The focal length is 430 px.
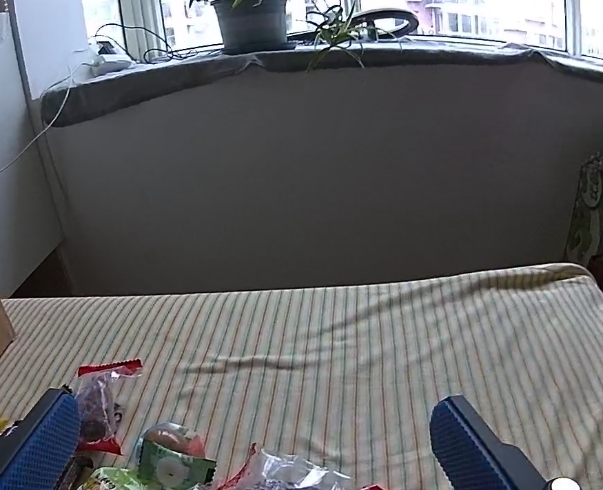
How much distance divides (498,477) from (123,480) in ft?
0.689

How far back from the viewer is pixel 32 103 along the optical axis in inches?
27.20

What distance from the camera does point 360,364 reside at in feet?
0.955

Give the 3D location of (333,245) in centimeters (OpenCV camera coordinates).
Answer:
(6.2, 0.1, 81.5)

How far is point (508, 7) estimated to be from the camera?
1250mm

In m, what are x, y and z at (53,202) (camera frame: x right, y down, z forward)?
(-0.524, -0.100, 0.792)

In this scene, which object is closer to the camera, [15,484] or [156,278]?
[15,484]

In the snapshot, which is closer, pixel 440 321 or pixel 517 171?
pixel 440 321

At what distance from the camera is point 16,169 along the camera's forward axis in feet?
2.185

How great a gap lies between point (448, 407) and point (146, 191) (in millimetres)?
770

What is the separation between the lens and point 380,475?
0.210 meters

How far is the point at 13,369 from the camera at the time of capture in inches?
11.42

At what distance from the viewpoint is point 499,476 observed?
0.226ft

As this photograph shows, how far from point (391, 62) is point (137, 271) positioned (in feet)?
2.148

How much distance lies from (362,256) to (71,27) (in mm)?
860

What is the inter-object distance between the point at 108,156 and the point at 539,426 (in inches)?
31.23

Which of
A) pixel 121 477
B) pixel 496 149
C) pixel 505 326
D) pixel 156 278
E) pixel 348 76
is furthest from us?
pixel 156 278

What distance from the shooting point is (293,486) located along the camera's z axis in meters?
0.181

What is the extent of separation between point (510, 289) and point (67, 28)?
1026 mm

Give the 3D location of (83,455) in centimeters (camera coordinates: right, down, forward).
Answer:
(-13.7, 13.4, 22.1)

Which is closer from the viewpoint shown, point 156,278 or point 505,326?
point 505,326

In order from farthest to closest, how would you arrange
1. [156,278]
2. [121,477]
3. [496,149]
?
[156,278] → [496,149] → [121,477]

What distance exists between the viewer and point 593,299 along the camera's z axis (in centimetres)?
32.6
